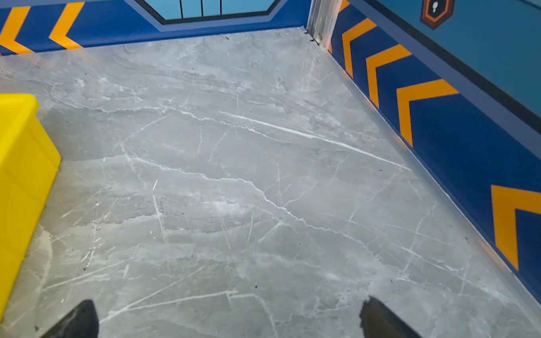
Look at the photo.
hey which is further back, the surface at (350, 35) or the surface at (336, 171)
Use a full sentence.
Given the surface at (350, 35) and the surface at (336, 171), the farther one from the lens is the surface at (350, 35).
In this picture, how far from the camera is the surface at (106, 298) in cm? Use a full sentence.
The z-distance from the camera to the surface at (106, 298) is 19.5 cm.
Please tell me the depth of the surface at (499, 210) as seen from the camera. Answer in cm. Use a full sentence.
The surface at (499, 210) has a depth from the camera of 32.0 cm.
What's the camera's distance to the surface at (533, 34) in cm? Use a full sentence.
The distance between the camera and the surface at (533, 34) comes out to 26.7 cm.
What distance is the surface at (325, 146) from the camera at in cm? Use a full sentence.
The depth of the surface at (325, 146) is 32.5 cm.
